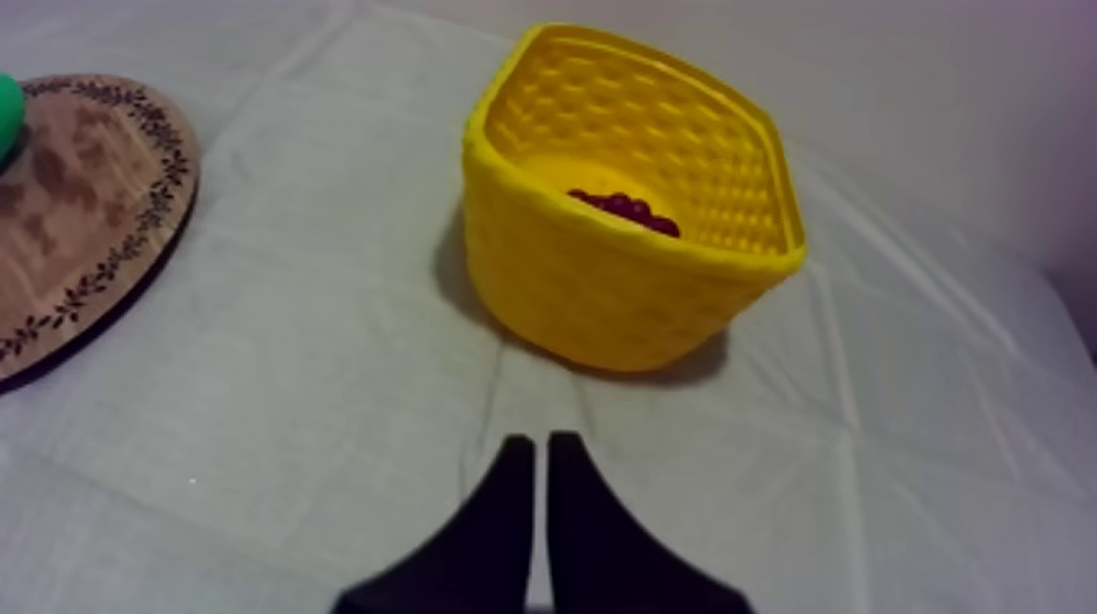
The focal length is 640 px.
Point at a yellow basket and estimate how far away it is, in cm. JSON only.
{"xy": [606, 294], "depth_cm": 29.1}
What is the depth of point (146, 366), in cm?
25.7
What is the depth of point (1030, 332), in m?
0.565
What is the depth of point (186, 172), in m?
0.332
